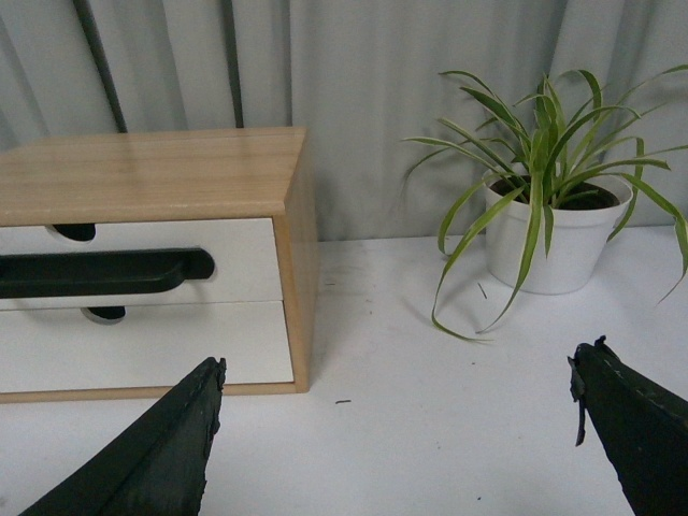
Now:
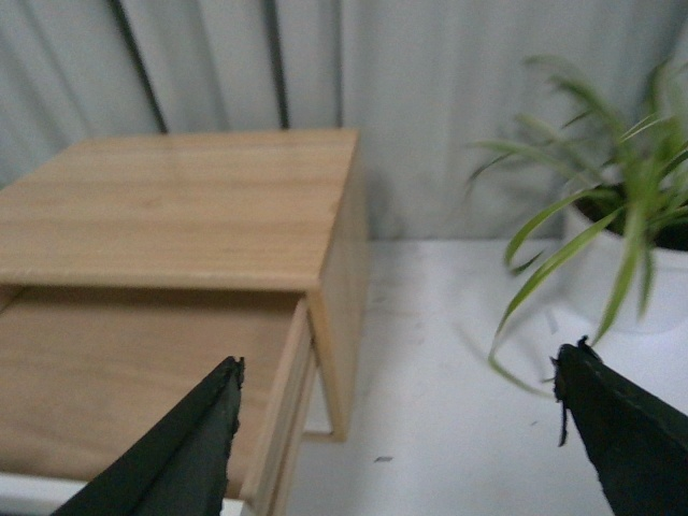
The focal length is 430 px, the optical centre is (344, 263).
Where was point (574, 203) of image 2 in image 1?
[490, 187]
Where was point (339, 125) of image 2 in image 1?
[289, 125]
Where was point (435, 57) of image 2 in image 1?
[369, 69]
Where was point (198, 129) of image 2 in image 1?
[157, 133]
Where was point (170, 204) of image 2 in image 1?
[141, 171]
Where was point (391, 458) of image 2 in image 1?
[350, 400]
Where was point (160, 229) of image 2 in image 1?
[134, 185]
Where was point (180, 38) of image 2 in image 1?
[145, 47]
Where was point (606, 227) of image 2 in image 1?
[515, 199]
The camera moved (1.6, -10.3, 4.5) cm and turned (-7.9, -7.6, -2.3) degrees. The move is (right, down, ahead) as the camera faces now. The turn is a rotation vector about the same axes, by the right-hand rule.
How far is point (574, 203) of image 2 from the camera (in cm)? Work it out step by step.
Same point in image 1: (490, 187)
Lens distortion: small
Corrected for the turn = (490, 187) rotated by (7.9, 7.6, 2.3) degrees = (568, 125)
Shift in y = 125 - 203 = -78 px
Pixels from centre = 125 - 263 = -138 px
Depth = (focal length * move down - pixels from centre * move ahead) / shift = (430 * (-10.3) - (-138) * 4.5) / (-78) = (-4429 - (-621)) / (-78) = -3808 / (-78) = 48.8 cm
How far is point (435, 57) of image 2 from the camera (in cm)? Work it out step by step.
Same point in image 1: (369, 69)
Lens distortion: small
Corrected for the turn = (369, 69) rotated by (7.9, 7.6, 2.3) degrees = (441, -10)
Shift in y = -10 - 57 = -67 px
Pixels from centre = -10 - 263 = -273 px
Depth = (focal length * move down - pixels from centre * move ahead) / shift = (430 * (-10.3) - (-273) * 4.5) / (-67) = (-4429 - (-1228.5)) / (-67) = -3200.5 / (-67) = 47.8 cm
